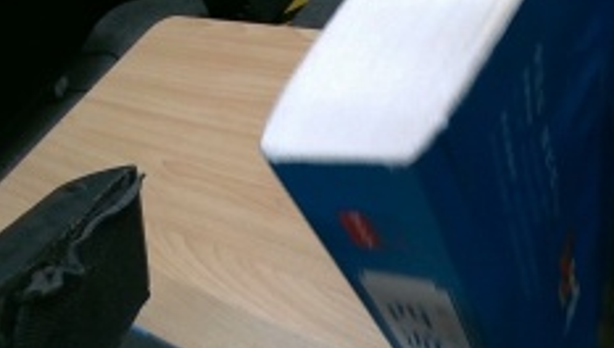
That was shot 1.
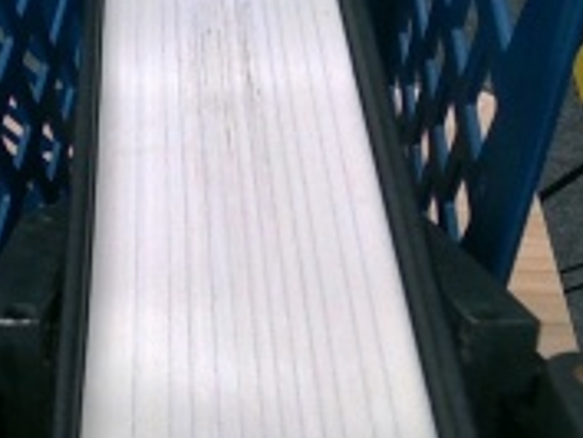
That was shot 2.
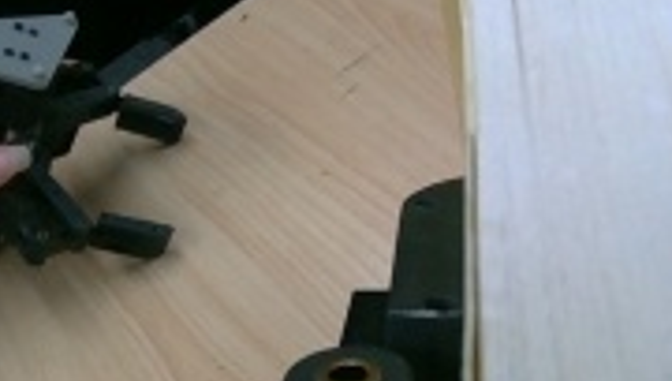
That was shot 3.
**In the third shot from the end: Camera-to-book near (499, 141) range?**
0.101 m.

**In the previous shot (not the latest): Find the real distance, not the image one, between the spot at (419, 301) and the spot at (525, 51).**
0.037 m.

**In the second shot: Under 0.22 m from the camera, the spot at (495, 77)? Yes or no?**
Yes.

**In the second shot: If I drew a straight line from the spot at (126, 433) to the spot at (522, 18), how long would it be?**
0.071 m.

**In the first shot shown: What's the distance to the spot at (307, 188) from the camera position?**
0.096 m.

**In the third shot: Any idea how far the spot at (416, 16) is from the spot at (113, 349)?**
0.272 m.

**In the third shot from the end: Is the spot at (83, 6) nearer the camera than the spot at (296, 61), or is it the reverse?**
The spot at (296, 61).

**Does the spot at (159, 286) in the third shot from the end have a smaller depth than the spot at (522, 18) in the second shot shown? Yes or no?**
No.

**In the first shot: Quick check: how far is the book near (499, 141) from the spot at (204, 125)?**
0.420 m.

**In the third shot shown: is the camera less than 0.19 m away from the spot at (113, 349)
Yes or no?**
No.

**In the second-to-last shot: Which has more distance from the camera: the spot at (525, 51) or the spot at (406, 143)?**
The spot at (406, 143).

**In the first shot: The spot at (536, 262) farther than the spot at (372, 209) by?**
0.047 m.

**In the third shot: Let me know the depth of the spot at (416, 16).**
0.531 m.

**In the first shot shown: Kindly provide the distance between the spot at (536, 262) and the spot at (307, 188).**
0.075 m.

